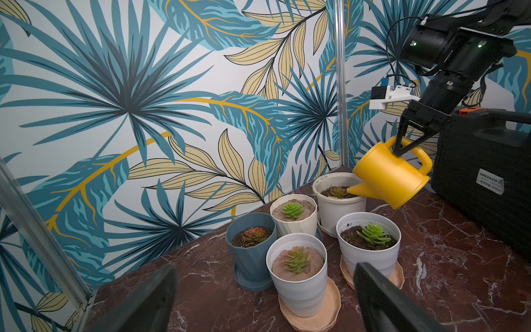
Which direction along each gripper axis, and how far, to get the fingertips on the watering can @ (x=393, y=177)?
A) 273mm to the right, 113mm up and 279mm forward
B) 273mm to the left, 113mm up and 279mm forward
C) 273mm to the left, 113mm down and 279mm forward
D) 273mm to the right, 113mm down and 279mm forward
D
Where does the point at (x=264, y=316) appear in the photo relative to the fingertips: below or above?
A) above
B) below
B
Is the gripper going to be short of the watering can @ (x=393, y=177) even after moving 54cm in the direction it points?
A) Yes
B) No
B
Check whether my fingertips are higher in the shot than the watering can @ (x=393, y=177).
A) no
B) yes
A
